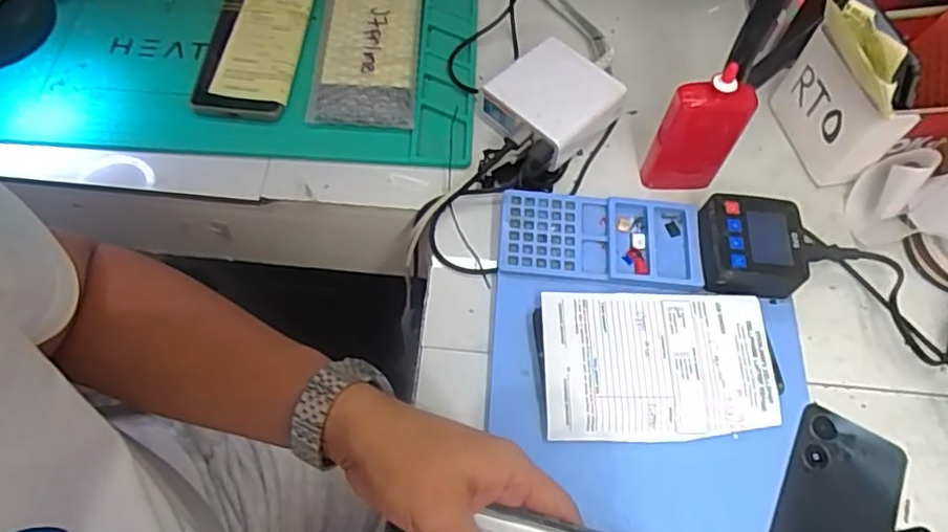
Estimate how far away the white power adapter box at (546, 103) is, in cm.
54.1
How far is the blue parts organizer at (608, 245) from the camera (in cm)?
49.3
